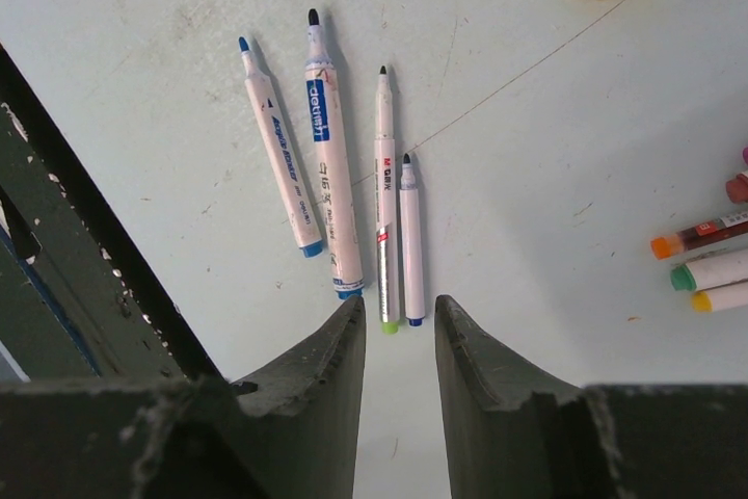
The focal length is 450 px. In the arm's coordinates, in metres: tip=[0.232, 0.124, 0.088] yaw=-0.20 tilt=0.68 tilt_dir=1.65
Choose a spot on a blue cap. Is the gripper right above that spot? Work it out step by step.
Blue cap: at (313, 250)
Going straight down, the gripper lands at: (436, 248)
Error right in the picture ≈ -0.063 m
Error up in the picture ≈ -0.002 m
Picture right, in the arm's axes = (cos(yaw), sin(yaw)) = (cos(-0.20), sin(-0.20)) = (0.980, -0.199)
Picture up, in the arm's axes = (-sin(yaw), cos(yaw)) = (0.199, 0.980)
Move = error right * picture right + error up * picture up = -0.063 * (0.980, -0.199) + (-0.002) * (0.199, 0.980) = (-0.062, 0.011) m
Goal = tip + move = (0.232, 0.124) + (-0.062, 0.011) = (0.170, 0.135) m
Length of the move = sqrt((-0.062)^2 + 0.011^2) = 0.063 m
Lined up (within 0.02 m)? 0.063 >= 0.02, so no
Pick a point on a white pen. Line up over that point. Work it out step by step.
White pen: at (258, 82)
Going straight down, the gripper lands at: (436, 248)
Error right in the picture ≈ -0.085 m
Error up in the picture ≈ 0.082 m
Picture right, in the arm's axes = (cos(yaw), sin(yaw)) = (cos(-0.20), sin(-0.20)) = (0.980, -0.199)
Picture up, in the arm's axes = (-sin(yaw), cos(yaw)) = (0.199, 0.980)
Move = error right * picture right + error up * picture up = -0.085 * (0.980, -0.199) + 0.082 * (0.199, 0.980) = (-0.067, 0.097) m
Goal = tip + move = (0.232, 0.124) + (-0.067, 0.097) = (0.165, 0.221) m
Length of the move = sqrt((-0.067)^2 + 0.097^2) = 0.118 m
Lined up before the move (within 0.02 m)? 0.118 >= 0.02, so no
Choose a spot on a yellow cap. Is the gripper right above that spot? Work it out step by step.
Yellow cap: at (700, 304)
Going straight down, the gripper lands at: (436, 248)
Error right in the picture ≈ 0.121 m
Error up in the picture ≈ -0.019 m
Picture right, in the arm's axes = (cos(yaw), sin(yaw)) = (cos(-0.20), sin(-0.20)) = (0.980, -0.199)
Picture up, in the arm's axes = (-sin(yaw), cos(yaw)) = (0.199, 0.980)
Move = error right * picture right + error up * picture up = 0.121 * (0.980, -0.199) + (-0.019) * (0.199, 0.980) = (0.115, -0.043) m
Goal = tip + move = (0.232, 0.124) + (0.115, -0.043) = (0.347, 0.081) m
Length of the move = sqrt(0.115^2 + (-0.043)^2) = 0.123 m
Lined up (within 0.02 m)? 0.123 >= 0.02, so no
